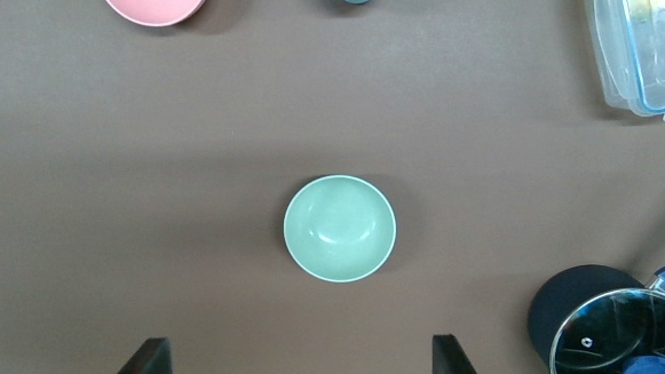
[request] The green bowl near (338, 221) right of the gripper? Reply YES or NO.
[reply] YES
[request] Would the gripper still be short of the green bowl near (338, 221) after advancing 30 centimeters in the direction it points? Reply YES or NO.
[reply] YES
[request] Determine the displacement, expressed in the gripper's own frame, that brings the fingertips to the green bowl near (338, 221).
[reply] 2.2 centimeters right, 4.3 centimeters down, 41.7 centimeters forward
